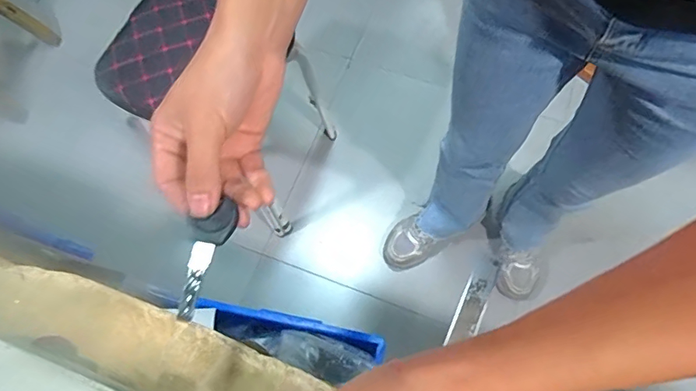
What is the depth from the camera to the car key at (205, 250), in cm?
26.4
